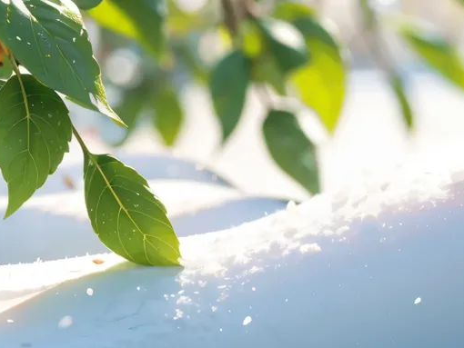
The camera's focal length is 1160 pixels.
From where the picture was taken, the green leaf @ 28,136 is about 0.456 m away.
